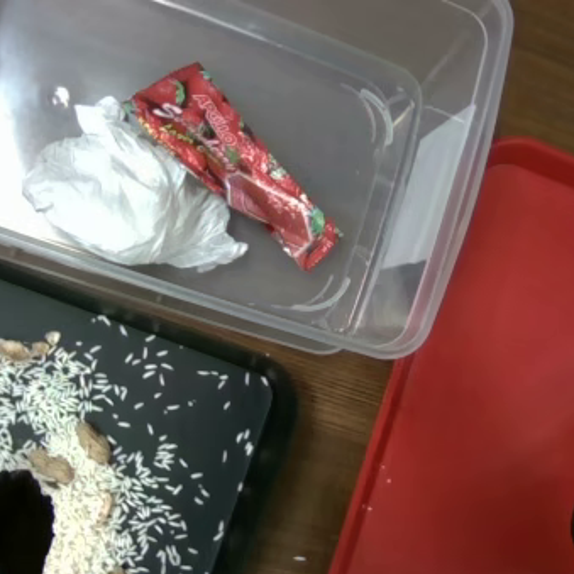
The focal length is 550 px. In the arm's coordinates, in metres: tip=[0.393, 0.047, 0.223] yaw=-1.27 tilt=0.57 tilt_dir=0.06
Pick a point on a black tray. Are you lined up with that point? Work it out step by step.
Black tray: pixel (253, 398)
Going straight down, the gripper lands at: (249, 400)
Error right in the image ≈ 0.001 m
Error up in the image ≈ 0.001 m
Image right, in the arm's axes = (cos(yaw), sin(yaw)) = (cos(-1.27), sin(-1.27)) = (0.296, -0.955)
Image up, in the arm's axes = (-sin(yaw), cos(yaw)) = (0.955, 0.296)
Move = error right × image right + error up × image up = 0.001 × (0.296, -0.955) + 0.001 × (0.955, 0.296) = (0.001, -0.001) m
Target = tip + move = (0.393, 0.047) + (0.001, -0.001) = (0.394, 0.046) m
Length of the move = √(0.001² + (-0.001)²) = 0.001 m
Lined up (within 0.02 m)? 0.001 < 0.02, so yes
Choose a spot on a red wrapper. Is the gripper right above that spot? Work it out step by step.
Red wrapper: pixel (236, 161)
Going straight down, the gripper lands at: (249, 400)
Error right in the image ≈ -0.012 m
Error up in the image ≈ 0.138 m
Image right, in the arm's axes = (cos(yaw), sin(yaw)) = (cos(-1.27), sin(-1.27)) = (0.296, -0.955)
Image up, in the arm's axes = (-sin(yaw), cos(yaw)) = (0.955, 0.296)
Move = error right × image right + error up × image up = -0.012 × (0.296, -0.955) + 0.138 × (0.955, 0.296) = (0.128, 0.052) m
Target = tip + move = (0.393, 0.047) + (0.128, 0.052) = (0.521, 0.099) m
Length of the move = √(0.128² + 0.052²) = 0.138 m
Lined up (within 0.02 m)? 0.138 ≥ 0.02, so no
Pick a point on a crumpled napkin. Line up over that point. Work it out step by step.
Crumpled napkin: pixel (136, 202)
Going straight down, the gripper lands at: (249, 400)
Error right in the image ≈ -0.062 m
Error up in the image ≈ 0.103 m
Image right, in the arm's axes = (cos(yaw), sin(yaw)) = (cos(-1.27), sin(-1.27)) = (0.296, -0.955)
Image up, in the arm's axes = (-sin(yaw), cos(yaw)) = (0.955, 0.296)
Move = error right × image right + error up × image up = -0.062 × (0.296, -0.955) + 0.103 × (0.955, 0.296) = (0.080, 0.090) m
Target = tip + move = (0.393, 0.047) + (0.080, 0.090) = (0.473, 0.137) m
Length of the move = √(0.080² + 0.090²) = 0.120 m
Lined up before the move (within 0.02 m)? 0.120 ≥ 0.02, so no
